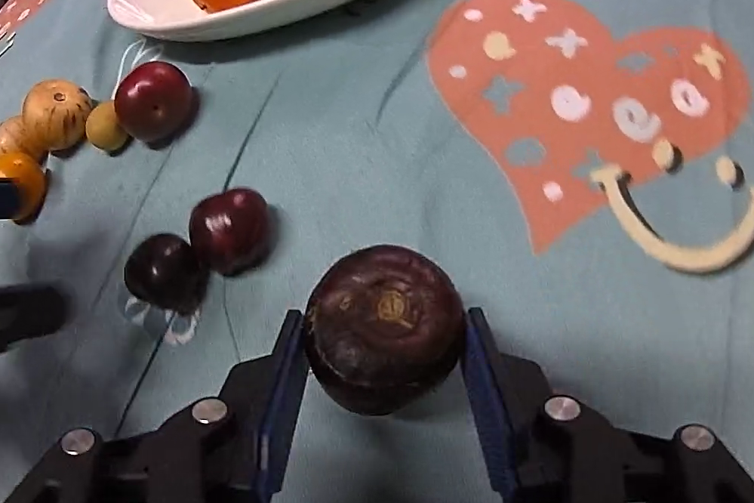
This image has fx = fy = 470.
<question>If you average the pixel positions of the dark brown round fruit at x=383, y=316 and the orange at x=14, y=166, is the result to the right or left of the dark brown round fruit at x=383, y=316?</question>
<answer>left</answer>
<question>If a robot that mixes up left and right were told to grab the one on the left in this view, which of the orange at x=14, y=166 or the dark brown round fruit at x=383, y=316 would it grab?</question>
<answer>the dark brown round fruit</answer>
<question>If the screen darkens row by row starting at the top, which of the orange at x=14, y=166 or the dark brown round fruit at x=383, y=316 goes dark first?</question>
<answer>the orange</answer>
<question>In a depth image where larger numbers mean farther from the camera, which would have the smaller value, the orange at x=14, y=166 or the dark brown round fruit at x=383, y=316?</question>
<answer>the dark brown round fruit</answer>
